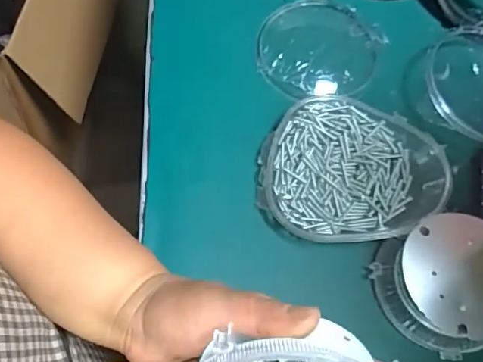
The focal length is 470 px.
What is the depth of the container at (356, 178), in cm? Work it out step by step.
Edges: (259, 174), (451, 173)
Actual size ≈ 16.8 cm
Size in the image = √((451 − 259)² + (174 − 173)²) = 192 px
Distance from the camera = focal length × actual size ÷ size in the image = 470 × 16.8 ÷ 192 = 41.1 cm
